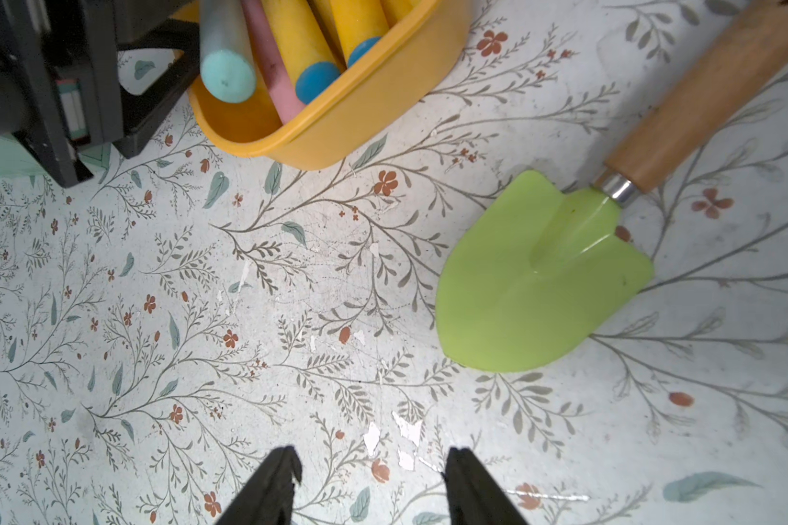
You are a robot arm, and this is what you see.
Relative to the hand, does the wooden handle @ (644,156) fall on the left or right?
right
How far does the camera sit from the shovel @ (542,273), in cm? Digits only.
16.3
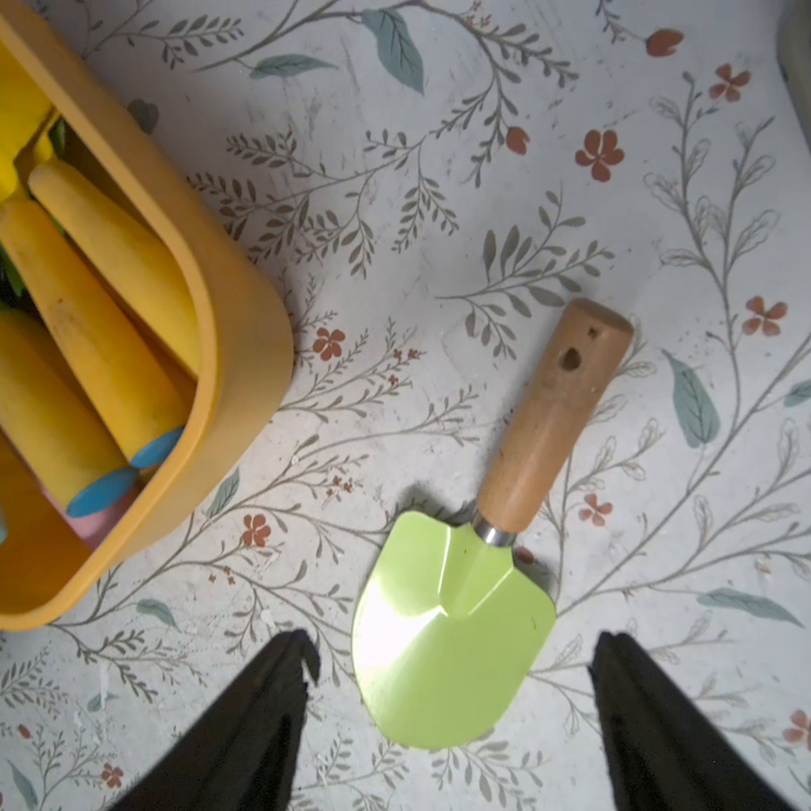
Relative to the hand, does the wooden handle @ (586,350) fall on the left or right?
right
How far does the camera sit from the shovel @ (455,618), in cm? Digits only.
19.1
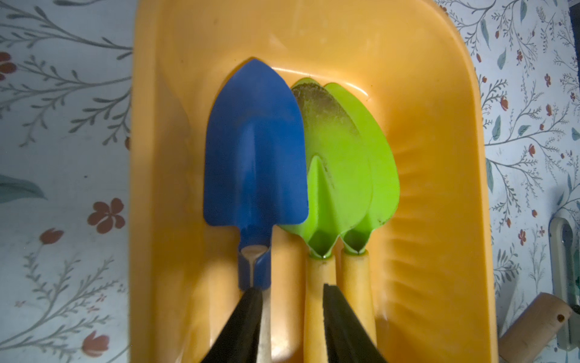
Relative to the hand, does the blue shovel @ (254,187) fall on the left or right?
left
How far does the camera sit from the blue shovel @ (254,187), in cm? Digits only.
11.5
